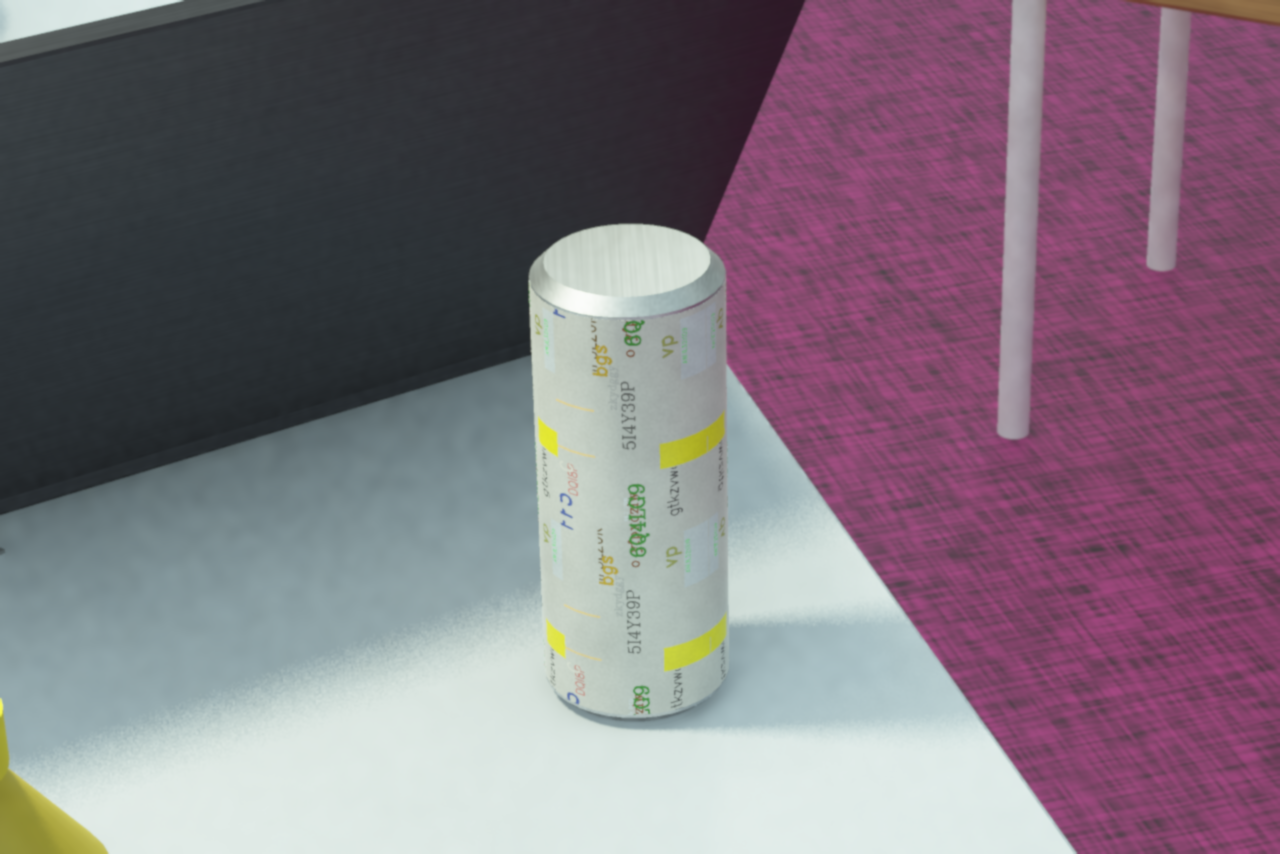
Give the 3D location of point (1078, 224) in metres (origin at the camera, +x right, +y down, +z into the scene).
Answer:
(0.443, -0.205, 3.331)

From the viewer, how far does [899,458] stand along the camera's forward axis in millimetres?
2914

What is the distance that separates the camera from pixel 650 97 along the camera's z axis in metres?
1.03

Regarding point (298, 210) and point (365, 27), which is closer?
point (365, 27)

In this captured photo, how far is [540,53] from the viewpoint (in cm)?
97.9

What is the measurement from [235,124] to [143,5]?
1.695 feet

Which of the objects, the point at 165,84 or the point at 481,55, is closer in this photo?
the point at 165,84

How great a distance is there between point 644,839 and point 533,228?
25.3 cm

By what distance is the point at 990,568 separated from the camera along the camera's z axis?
274.6 centimetres

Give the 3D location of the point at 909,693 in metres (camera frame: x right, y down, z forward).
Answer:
(0.077, 0.076, 0.941)

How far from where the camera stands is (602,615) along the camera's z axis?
0.91 m

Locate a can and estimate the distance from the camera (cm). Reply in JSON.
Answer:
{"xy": [632, 469], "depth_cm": 88.8}

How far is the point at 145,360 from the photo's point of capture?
3.312 feet

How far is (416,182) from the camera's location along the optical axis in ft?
3.29

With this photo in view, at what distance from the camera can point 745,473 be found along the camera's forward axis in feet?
3.46

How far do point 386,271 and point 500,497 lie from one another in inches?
3.15

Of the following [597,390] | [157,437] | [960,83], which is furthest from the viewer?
[960,83]
